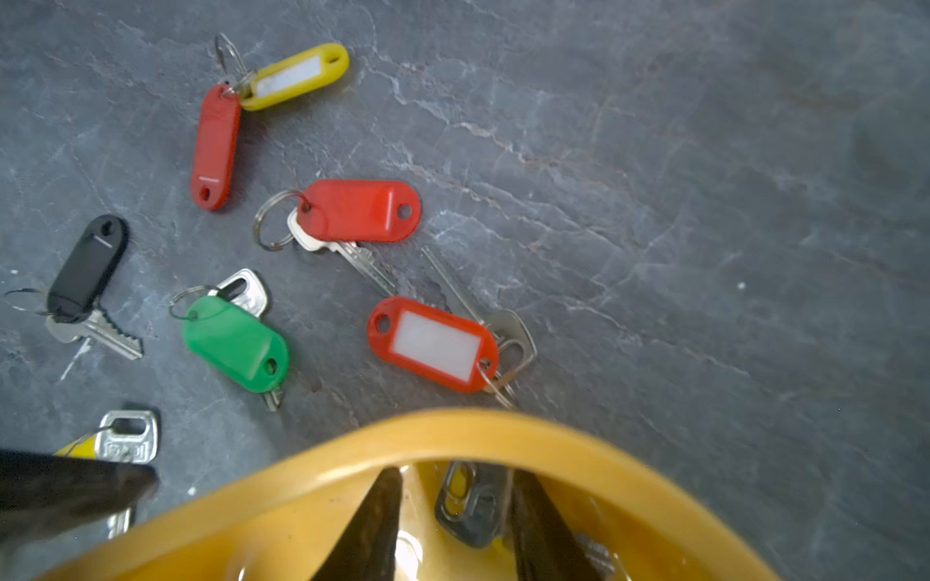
**Question:** If the photo were cut along a vertical line running between the labelled red tag @ (221, 110) and the red-tagged key @ (424, 340), which piece would hold the labelled red tag @ (221, 110), the left or right one?
**Answer:** left

**Question:** Because of the labelled red tag @ (221, 110), which side of the frame is the risky lane, left or right?
**Answer:** left

**Question:** If pixels are streamed from the bottom row upward, does the labelled red tag @ (221, 110) arrive before the red-tagged key @ (424, 340)?
**Answer:** no

